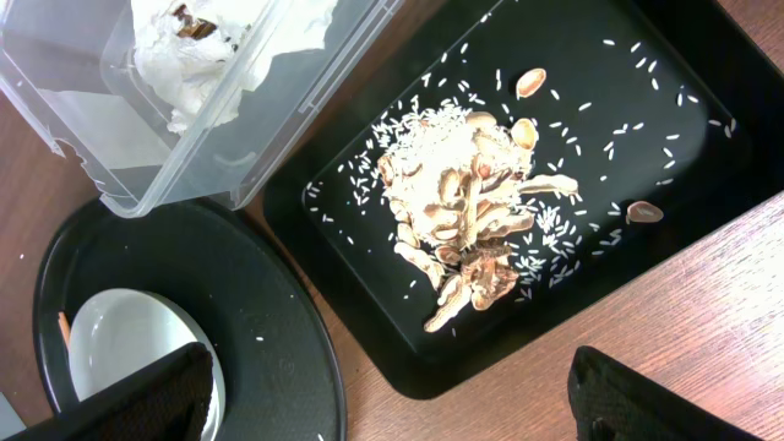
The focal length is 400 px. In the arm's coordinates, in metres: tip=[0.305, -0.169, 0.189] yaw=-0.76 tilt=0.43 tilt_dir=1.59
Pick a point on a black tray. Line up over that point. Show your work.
Black tray: pixel (548, 34)
Spot straight below the gripper: (471, 242)
Error right in the image ≈ 0.041 m
Error up in the image ≈ 0.130 m
Image right, in the arm's axes = (cos(yaw), sin(yaw)) = (cos(-0.76), sin(-0.76)) = (0.725, -0.689)
Image up, in the arm's axes = (-sin(yaw), cos(yaw)) = (0.689, 0.725)
Move = error right · image right + error up · image up = 0.041 · (0.725, -0.689) + 0.130 · (0.689, 0.725) = (0.119, 0.066) m
Target = tip + move = (0.305, -0.169) + (0.119, 0.066) = (0.424, -0.103) m
Length of the move = √(0.119² + 0.066²) = 0.136 m
Lined up to begin with (within 0.02 m)? 0.136 ≥ 0.02, so no
